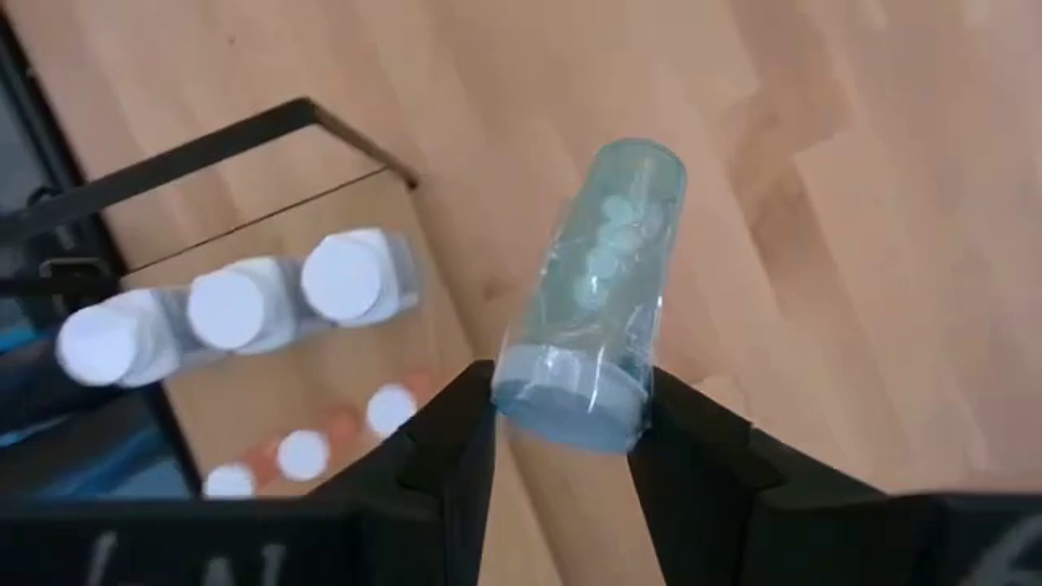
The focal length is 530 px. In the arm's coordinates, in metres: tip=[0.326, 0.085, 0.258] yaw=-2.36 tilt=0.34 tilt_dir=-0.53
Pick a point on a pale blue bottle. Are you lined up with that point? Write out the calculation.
Pale blue bottle: at (586, 293)
Where the gripper would land: (571, 381)
Gap right in the image ≈ 0.003 m
Gap up in the image ≈ 0.018 m
Image right, in the arm's axes = (cos(yaw), sin(yaw)) = (cos(-2.36), sin(-2.36)) = (-0.710, -0.704)
Image up, in the arm's axes = (-sin(yaw), cos(yaw)) = (0.704, -0.710)
Move = gap right * image right + gap up * image up = 0.003 * (-0.710, -0.704) + 0.018 * (0.704, -0.710) = (0.011, -0.015) m
New position = tip + move = (0.326, 0.085) + (0.011, -0.015) = (0.337, 0.070) m
Distance to move = sqrt(0.011^2 + (-0.015)^2) = 0.019 m
Lined up (within 0.02 m)? 0.019 < 0.02, so yes
